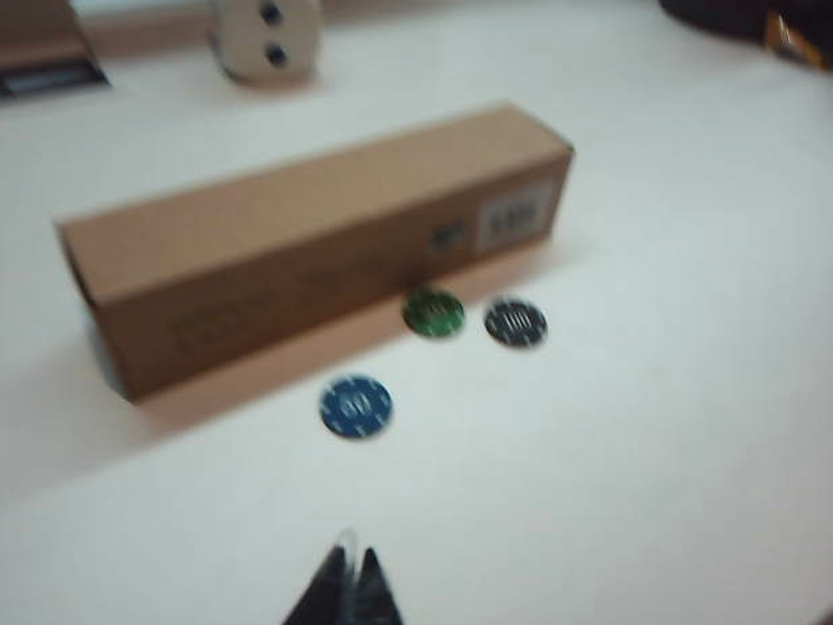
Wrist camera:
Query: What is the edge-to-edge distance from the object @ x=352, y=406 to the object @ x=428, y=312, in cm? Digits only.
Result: 5
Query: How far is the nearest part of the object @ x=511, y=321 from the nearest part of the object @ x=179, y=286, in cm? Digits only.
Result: 3
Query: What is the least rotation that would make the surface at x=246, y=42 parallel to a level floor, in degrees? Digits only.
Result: 89
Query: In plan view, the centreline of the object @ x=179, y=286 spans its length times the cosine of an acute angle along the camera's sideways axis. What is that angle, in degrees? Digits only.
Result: 33
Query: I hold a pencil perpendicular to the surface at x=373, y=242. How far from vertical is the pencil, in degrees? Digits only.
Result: 86
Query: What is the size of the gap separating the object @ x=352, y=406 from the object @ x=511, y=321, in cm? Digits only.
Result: 8
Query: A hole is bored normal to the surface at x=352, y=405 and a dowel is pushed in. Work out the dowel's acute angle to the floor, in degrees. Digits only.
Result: 89
